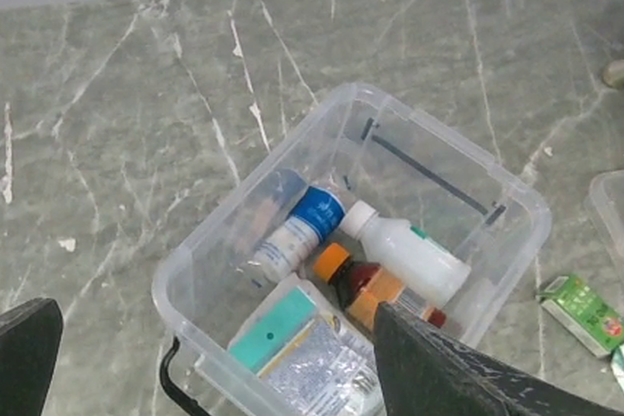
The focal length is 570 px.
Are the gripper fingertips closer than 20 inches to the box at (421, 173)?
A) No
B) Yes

B) Yes

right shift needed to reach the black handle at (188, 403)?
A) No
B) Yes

A) No

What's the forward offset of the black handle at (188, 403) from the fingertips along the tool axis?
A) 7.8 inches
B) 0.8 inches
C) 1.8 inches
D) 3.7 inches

D) 3.7 inches

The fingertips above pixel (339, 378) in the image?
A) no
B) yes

B) yes

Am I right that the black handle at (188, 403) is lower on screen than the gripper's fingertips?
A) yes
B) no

A) yes

